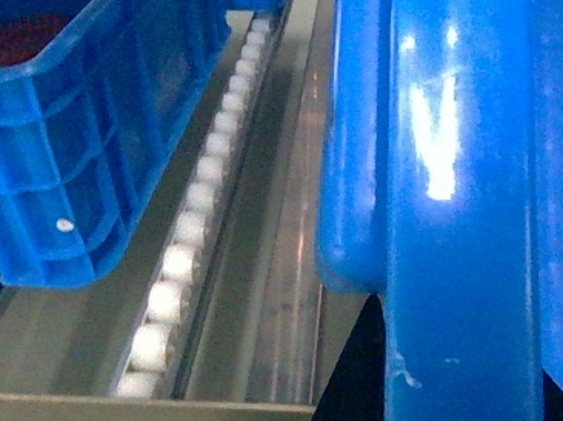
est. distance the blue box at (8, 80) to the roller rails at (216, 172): 23.4 centimetres.
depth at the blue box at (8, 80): 33.0 centimetres.
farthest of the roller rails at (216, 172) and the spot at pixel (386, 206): The roller rails at (216, 172).
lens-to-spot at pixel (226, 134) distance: 59.3 centimetres.
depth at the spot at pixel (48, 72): 35.0 centimetres.
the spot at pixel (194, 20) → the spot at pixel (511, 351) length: 58.7 centimetres.
